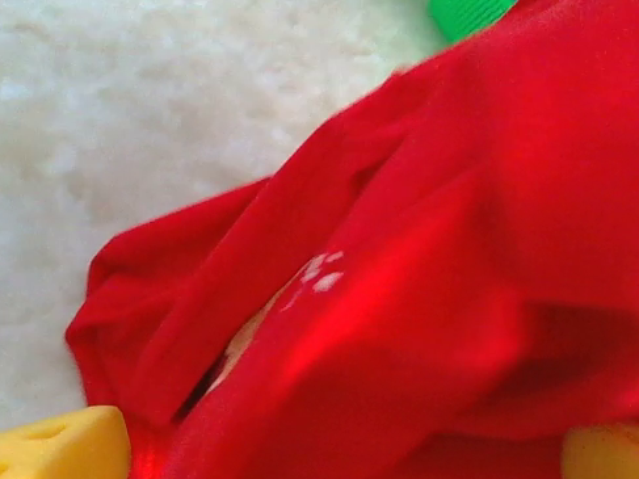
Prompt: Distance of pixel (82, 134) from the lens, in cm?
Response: approx. 33.2 centimetres

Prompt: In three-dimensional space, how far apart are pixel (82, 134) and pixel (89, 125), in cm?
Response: approx. 0.9 centimetres

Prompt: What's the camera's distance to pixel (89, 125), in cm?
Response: approx. 33.7 centimetres

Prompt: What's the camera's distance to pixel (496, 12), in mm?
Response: approx. 499 millimetres

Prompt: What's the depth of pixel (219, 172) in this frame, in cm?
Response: approx. 36.4 centimetres

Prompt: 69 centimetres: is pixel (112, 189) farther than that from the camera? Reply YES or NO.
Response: NO

